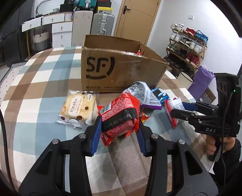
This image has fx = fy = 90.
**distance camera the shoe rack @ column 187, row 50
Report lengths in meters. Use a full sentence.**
The shoe rack @ column 187, row 50 appears at a camera distance of 1.346 meters.

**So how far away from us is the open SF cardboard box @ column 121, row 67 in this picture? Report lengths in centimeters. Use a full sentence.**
The open SF cardboard box @ column 121, row 67 has a depth from the camera of 20.8 centimeters.

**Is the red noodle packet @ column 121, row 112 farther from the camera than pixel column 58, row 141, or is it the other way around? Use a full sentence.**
Between pixel column 58, row 141 and the red noodle packet @ column 121, row 112, the one that lies farther from the camera is the red noodle packet @ column 121, row 112.

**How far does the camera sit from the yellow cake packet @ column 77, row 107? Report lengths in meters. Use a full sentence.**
From the lens, the yellow cake packet @ column 77, row 107 is about 0.193 meters away.

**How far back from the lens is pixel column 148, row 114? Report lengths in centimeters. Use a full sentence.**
From where the picture was taken, pixel column 148, row 114 is about 22.6 centimeters away.

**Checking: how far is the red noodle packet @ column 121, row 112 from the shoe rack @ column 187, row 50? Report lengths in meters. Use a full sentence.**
The segment joining the red noodle packet @ column 121, row 112 and the shoe rack @ column 187, row 50 has a length of 2.104 meters.

